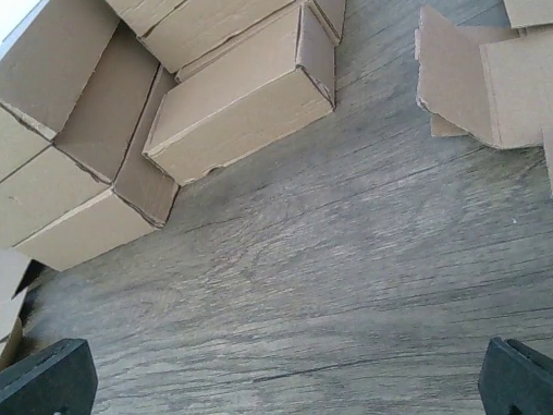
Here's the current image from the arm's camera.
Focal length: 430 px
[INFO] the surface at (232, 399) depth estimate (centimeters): 25
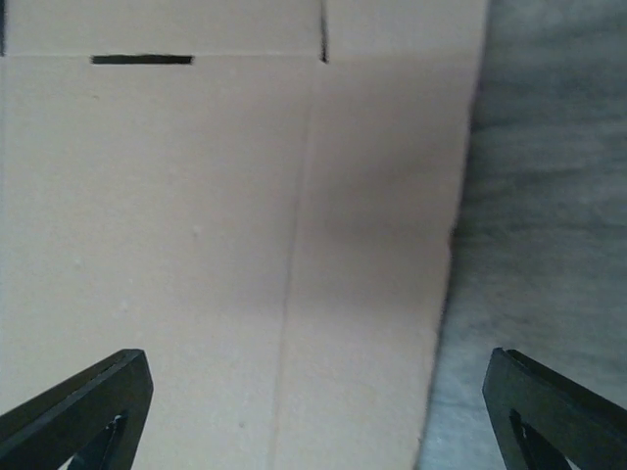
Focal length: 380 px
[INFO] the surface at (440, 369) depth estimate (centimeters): 14
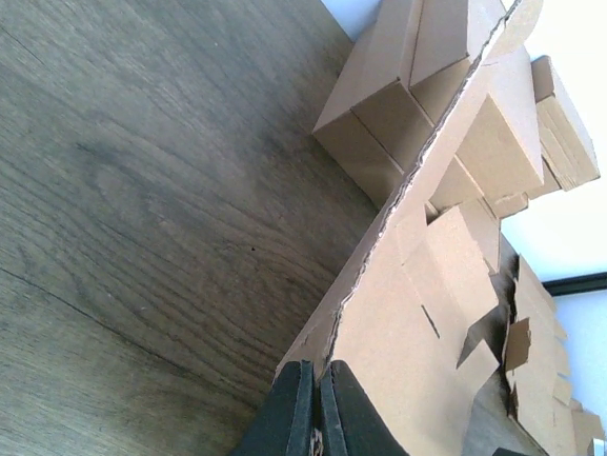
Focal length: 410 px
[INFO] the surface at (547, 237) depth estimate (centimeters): 87
